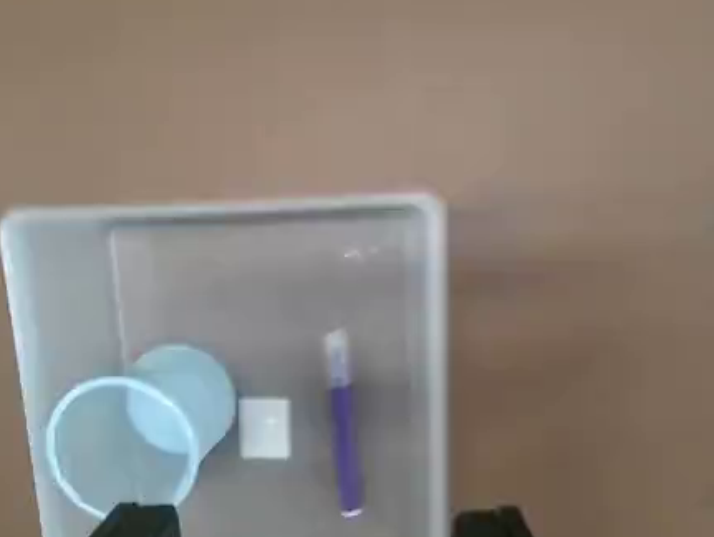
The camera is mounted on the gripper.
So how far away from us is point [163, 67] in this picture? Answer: 436 millimetres
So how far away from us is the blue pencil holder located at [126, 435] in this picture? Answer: 464 millimetres
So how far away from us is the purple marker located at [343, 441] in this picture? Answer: 450 millimetres
